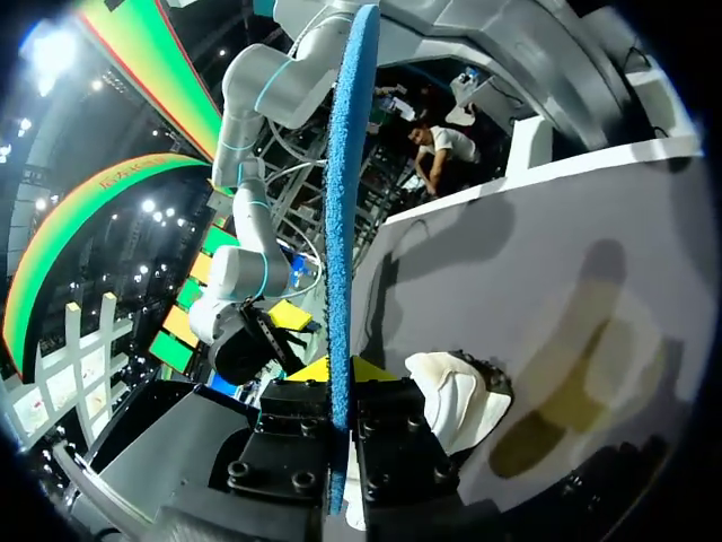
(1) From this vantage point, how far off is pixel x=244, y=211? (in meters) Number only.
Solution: 0.515
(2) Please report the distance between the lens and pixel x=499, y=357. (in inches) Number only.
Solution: 9.2
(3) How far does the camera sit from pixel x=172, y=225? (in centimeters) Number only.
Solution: 466.2
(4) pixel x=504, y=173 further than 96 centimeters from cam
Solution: yes
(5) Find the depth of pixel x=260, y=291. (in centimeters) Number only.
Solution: 45.4
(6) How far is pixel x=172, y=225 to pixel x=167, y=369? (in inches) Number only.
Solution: 165.8
